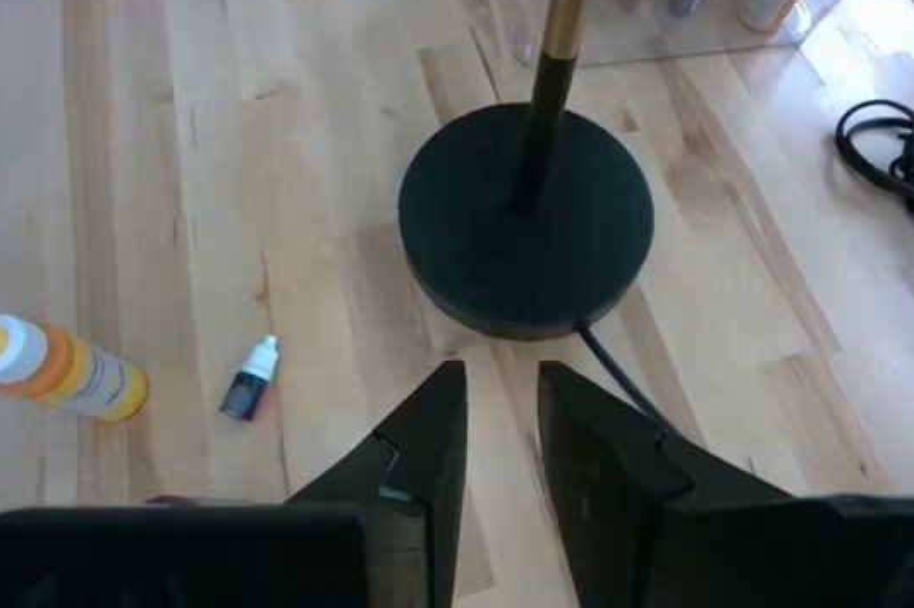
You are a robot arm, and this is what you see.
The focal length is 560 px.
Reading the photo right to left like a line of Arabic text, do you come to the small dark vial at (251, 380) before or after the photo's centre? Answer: after
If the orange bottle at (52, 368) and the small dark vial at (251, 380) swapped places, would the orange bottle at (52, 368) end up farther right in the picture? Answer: yes
